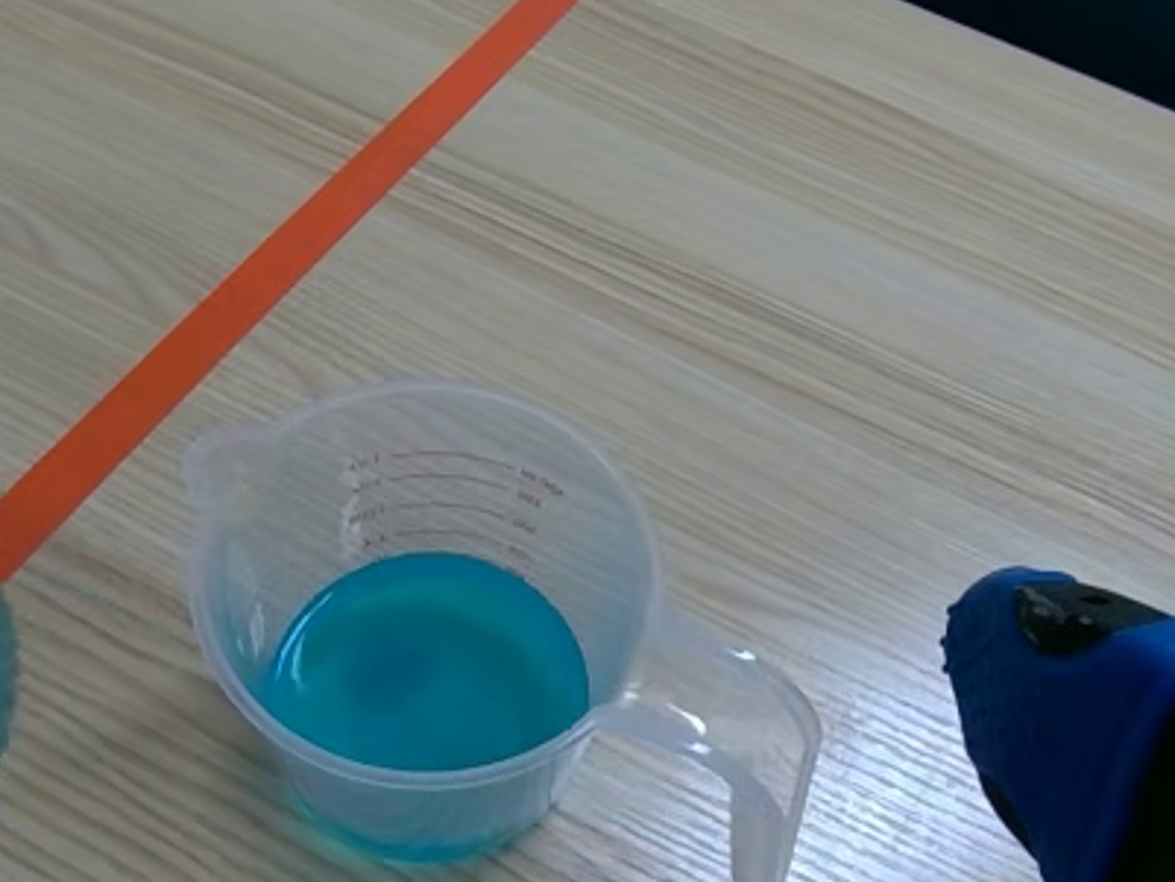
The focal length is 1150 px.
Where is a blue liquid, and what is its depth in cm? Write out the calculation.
Location: (426, 660)
Opposite edges: (273, 662), (581, 662)
Apparent span = 581 − 273 = 308 px
Physical span ≈ 7.7 cm
Distance from the camera = focal length × physical span ÷ apparent span = 1150 × 7.7 ÷ 308 = 28.8 cm
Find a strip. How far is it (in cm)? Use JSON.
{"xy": [171, 370], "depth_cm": 35.6}
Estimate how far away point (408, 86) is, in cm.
43.7
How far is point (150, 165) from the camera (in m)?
0.400
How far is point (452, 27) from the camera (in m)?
0.458
